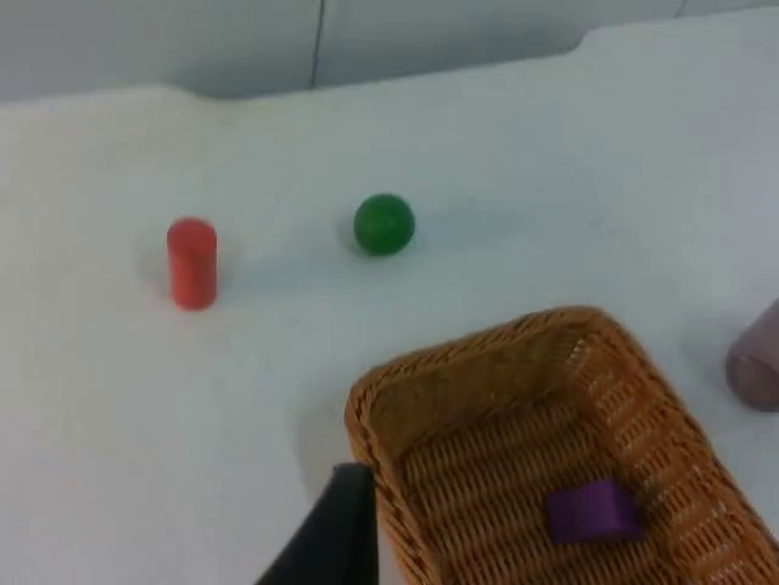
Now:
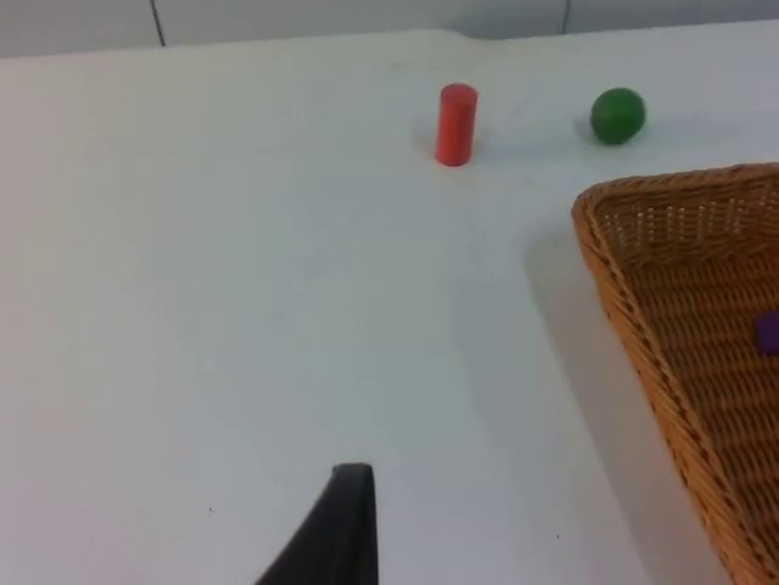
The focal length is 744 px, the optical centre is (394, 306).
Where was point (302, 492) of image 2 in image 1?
out of view
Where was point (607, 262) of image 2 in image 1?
[390, 495]
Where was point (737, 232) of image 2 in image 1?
[520, 384]
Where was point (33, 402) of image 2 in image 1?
out of view
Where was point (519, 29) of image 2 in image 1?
[261, 81]
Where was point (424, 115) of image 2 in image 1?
[151, 227]
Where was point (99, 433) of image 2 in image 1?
out of view
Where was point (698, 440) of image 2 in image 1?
out of view
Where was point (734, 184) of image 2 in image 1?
[516, 347]
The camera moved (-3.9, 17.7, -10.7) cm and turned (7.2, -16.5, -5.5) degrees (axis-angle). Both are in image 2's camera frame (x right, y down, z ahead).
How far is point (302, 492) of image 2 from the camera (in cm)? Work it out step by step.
In image 1: out of view, so can't triangulate
Estimated depth ≈ 43.2 cm
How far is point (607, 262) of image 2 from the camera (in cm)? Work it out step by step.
In image 1: (390, 495)
Lens distortion: small
With the camera's turn undone = (390, 495) rotated by (-7.2, 16.5, 5.5) degrees = (590, 618)
Shift in y = 618 − 262 = 356 px
Pixels from centre = 618 − 306 = 312 px
Depth = (focal length × move down − pixels from centre × move ahead) ÷ shift = (744 × 17.7 − 312 × (-10.7)) ÷ 356 = (13168.8 − (-3338.4)) ÷ 356 = 16507.2 ÷ 356 = 46.4 cm
